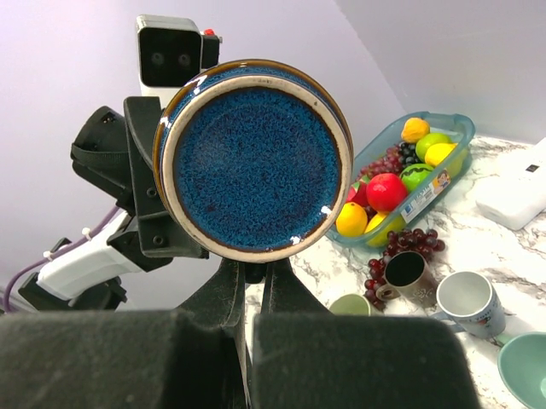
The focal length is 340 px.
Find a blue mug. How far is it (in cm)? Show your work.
Pixel: (252, 144)
Edges: (182, 88), (326, 231)
Span in the image = √((326 - 182)² + (231 - 88)²) = 203 px
True span ≈ 6.2 cm
Distance from the camera = focal length · true span / span in the image = 340 · 6.2 / 203 = 10.4 cm
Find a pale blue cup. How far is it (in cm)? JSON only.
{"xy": [522, 357], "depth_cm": 38.8}
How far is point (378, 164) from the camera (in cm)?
81.5
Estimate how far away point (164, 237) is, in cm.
20.5
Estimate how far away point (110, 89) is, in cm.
70.5
